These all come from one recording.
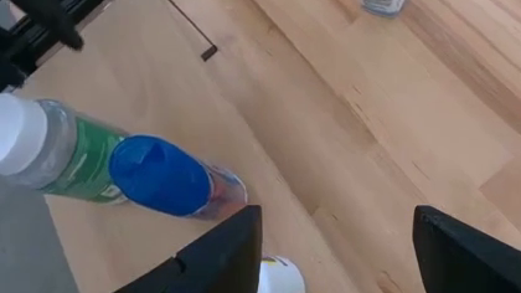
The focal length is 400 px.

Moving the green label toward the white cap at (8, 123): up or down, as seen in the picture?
Up.

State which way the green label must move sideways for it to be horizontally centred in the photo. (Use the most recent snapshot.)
Right.

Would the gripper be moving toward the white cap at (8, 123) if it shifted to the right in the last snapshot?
Nope.

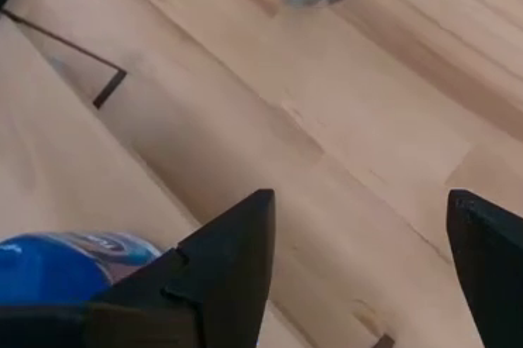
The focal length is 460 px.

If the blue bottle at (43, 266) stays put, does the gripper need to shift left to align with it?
Yep.

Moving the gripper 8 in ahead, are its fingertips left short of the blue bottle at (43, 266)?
Nope.

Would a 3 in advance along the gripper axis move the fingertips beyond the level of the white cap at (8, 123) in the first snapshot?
Nope.

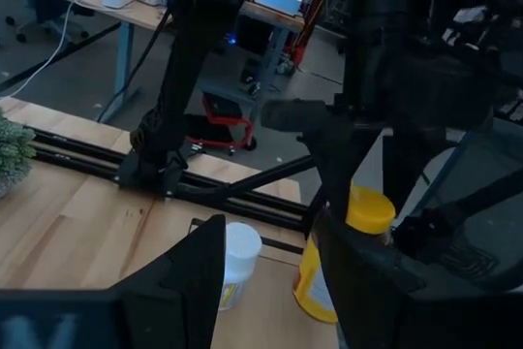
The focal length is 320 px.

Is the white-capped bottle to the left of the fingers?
Yep.

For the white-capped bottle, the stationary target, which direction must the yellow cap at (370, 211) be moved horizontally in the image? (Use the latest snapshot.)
Left.

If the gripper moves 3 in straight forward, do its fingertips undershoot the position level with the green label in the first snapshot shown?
Yep.

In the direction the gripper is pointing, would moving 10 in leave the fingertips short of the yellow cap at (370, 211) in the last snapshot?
Nope.

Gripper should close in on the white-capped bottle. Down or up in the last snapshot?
Down.

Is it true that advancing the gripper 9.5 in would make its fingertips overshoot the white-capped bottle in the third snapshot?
Yep.

